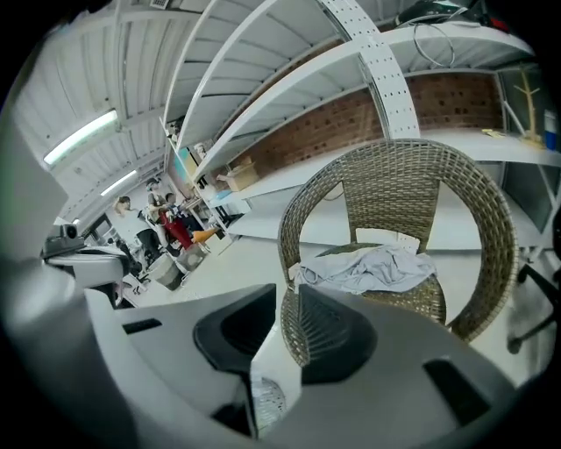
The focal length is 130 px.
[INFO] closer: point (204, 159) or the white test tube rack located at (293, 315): no white test tube rack in this image
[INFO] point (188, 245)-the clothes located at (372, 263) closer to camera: the clothes located at (372, 263)
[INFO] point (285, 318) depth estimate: 299 millimeters
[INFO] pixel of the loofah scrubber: no loofah scrubber in this image
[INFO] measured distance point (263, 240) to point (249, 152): 1129 millimeters
